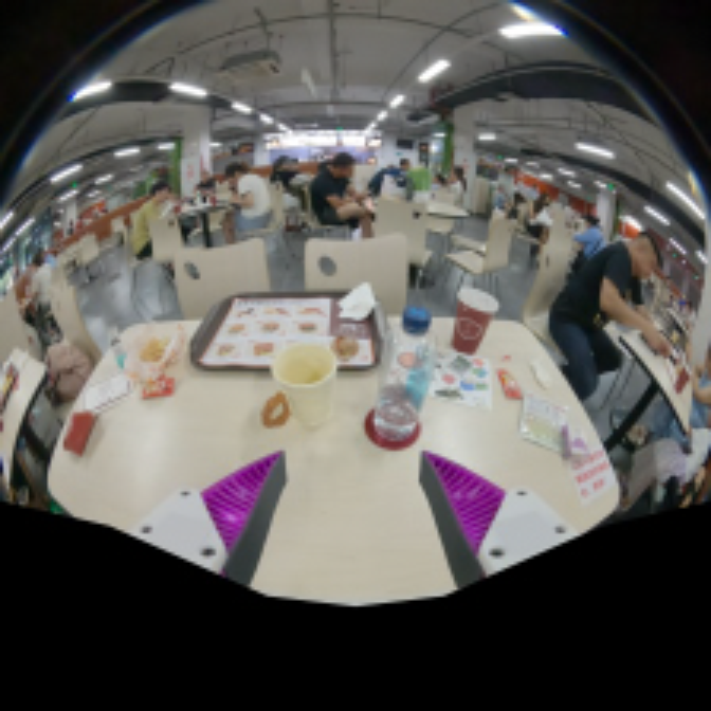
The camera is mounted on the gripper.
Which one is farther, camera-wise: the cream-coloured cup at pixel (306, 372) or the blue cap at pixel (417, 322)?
the cream-coloured cup
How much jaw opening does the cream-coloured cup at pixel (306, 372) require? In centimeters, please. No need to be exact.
7 centimeters
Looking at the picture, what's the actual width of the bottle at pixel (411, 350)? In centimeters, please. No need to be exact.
6 centimeters
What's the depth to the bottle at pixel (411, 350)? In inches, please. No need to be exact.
12 inches
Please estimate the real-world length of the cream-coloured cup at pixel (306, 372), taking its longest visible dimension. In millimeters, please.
119 millimeters
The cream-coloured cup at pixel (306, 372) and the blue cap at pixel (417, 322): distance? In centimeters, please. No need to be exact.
21 centimeters
